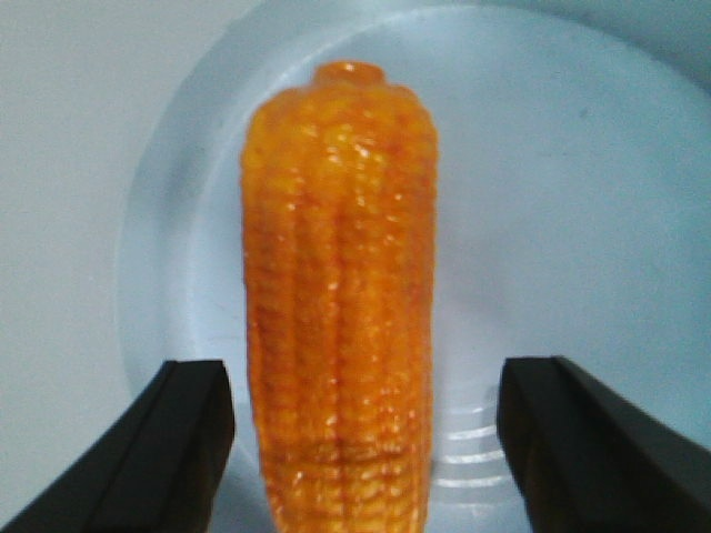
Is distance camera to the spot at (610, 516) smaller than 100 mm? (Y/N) Y
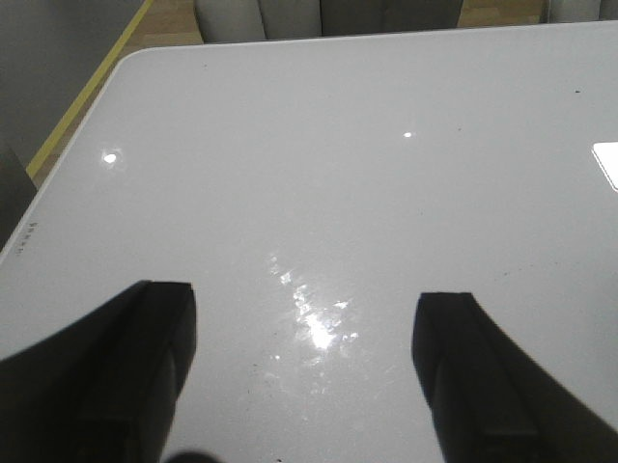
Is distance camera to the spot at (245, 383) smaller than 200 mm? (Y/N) N
